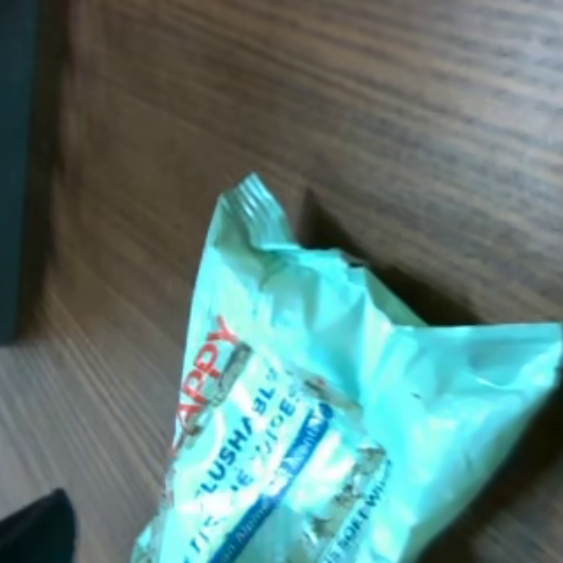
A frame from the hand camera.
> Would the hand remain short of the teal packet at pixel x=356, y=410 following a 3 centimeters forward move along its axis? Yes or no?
no
